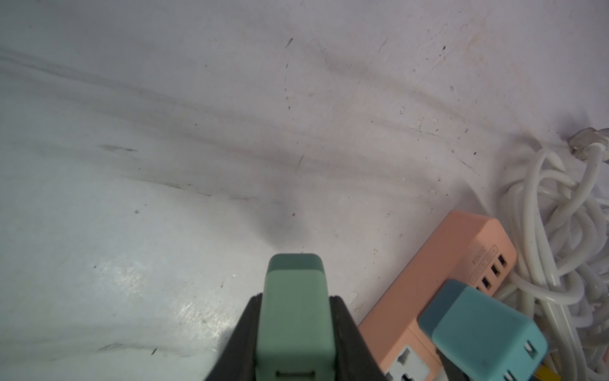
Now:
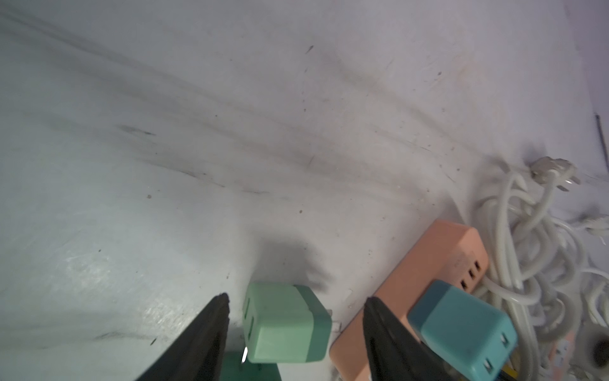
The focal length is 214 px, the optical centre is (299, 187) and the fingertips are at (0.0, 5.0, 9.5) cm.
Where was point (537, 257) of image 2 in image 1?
[579, 246]
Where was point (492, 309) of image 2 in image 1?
[514, 313]
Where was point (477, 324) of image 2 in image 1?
[496, 331]
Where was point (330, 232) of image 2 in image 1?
[327, 234]
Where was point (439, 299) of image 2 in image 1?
[452, 302]
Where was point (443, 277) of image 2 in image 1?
[459, 277]
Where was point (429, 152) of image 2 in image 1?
[437, 137]
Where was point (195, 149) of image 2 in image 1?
[178, 160]
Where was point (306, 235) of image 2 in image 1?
[302, 238]
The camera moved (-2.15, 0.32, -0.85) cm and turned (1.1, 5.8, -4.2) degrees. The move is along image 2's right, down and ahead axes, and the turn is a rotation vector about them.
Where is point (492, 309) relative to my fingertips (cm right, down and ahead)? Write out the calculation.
In image 1: (514, 313)
Lens distortion: small
Without the rotation = (514, 313) rotated by (-1.1, -5.8, 4.2) degrees = (468, 321)
Disparity in x = 468 - 492 = -24 px
Pixels from centre = 468 - 299 = 169 px
Depth = (focal length * move right - pixels from centre * move ahead) / disparity = (214 * (-2.15) - 169 * (-0.85)) / (-24) = (-460.1 - (-143.65)) / (-24) = -316.45 / (-24) = 13.2 cm
Right of the camera: about 11.9 cm
Down from the camera: about 7.0 cm
From the fingertips = (right, down, depth) - fingertips = (11.9, 7.0, 13.2) - (0.0, 5.0, 9.5) = (11.9, 2.0, 3.7) cm
Would closing now pinch that exact spot? no
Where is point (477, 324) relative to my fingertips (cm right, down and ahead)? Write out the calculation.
In image 1: (496, 331)
Lens distortion: small
Without the rotation = (496, 331) rotated by (-1.1, -5.8, 4.2) degrees = (451, 338)
Disparity in x = 451 - 477 = -26 px
Pixels from centre = 451 - 299 = 152 px
Depth = (focal length * move right - pixels from centre * move ahead) / disparity = (214 * (-2.15) - 152 * (-0.85)) / (-26) = (-460.1 - (-129.2)) / (-26) = -330.9 / (-26) = 12.7 cm
Right of the camera: about 10.6 cm
Down from the camera: about 7.7 cm
From the fingertips = (right, down, depth) - fingertips = (10.6, 7.7, 12.7) - (0.0, 5.0, 9.5) = (10.6, 2.7, 3.2) cm
Would closing now pinch that exact spot? no
